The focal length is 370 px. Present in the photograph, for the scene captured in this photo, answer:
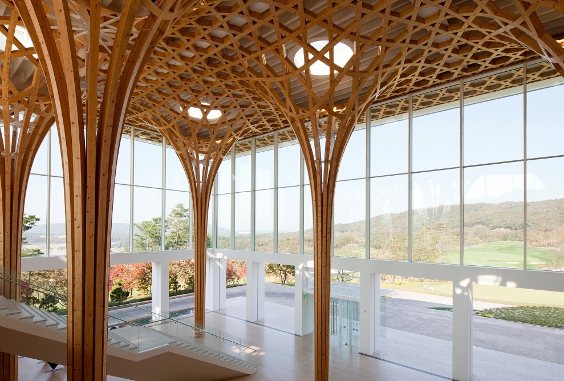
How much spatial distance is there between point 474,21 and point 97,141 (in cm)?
1127

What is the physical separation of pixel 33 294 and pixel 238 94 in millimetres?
12448

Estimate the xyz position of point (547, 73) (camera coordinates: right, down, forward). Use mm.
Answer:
(10961, -4810, 15227)

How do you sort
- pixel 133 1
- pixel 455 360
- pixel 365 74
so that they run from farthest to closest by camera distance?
pixel 455 360 → pixel 365 74 → pixel 133 1

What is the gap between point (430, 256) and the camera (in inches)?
686

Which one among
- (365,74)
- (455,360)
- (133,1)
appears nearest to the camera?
(133,1)

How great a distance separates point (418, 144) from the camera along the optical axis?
18.5m

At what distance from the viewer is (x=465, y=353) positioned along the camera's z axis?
15852 millimetres

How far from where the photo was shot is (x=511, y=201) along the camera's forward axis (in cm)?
1568

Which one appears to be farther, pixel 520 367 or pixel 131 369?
pixel 520 367

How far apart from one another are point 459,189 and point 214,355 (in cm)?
1322

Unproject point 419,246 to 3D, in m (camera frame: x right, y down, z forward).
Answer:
(6.64, 2.69, 17.84)

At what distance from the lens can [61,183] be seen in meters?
21.9

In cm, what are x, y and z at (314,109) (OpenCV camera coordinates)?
(123, -304, 1393)

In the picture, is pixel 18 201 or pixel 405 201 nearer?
pixel 18 201

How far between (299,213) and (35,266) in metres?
15.1

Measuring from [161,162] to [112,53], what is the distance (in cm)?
2161

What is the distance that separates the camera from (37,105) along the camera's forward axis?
17.8 metres

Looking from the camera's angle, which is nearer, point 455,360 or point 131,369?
point 131,369

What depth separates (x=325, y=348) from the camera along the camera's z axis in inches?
579

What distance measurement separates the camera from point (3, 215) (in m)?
14.1

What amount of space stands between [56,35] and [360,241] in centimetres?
1644

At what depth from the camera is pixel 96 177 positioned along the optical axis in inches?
265
